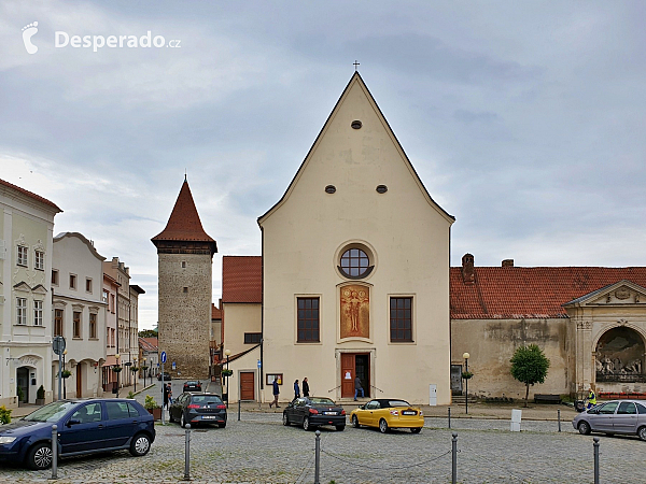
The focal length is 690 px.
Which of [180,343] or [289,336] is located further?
[180,343]

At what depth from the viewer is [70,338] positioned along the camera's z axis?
4303cm

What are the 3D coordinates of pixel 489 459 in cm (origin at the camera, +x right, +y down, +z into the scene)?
(404, 530, 1672)

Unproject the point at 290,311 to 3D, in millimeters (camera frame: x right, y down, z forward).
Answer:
(-1809, 3825, 37875)

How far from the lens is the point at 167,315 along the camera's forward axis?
74250mm

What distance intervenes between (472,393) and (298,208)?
1493 centimetres

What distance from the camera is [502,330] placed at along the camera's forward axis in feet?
135

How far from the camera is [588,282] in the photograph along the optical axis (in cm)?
4516

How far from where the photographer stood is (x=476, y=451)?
18375 mm

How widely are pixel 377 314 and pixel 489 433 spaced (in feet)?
48.4

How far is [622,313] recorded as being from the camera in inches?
1542

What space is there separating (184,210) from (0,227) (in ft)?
145

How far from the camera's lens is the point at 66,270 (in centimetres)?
4281

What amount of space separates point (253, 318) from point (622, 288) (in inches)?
961

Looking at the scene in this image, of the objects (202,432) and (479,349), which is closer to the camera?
(202,432)

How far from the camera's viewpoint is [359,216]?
3891cm

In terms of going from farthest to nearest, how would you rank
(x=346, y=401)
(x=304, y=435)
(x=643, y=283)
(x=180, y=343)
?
(x=180, y=343) > (x=643, y=283) > (x=346, y=401) > (x=304, y=435)

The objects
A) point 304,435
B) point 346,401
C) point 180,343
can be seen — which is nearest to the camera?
point 304,435

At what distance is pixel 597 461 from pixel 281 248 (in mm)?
26994

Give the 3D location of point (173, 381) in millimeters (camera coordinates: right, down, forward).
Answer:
(-15477, 14472, 71375)

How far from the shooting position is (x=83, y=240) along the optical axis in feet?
149

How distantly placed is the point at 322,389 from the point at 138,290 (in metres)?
45.6

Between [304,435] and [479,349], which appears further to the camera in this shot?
[479,349]
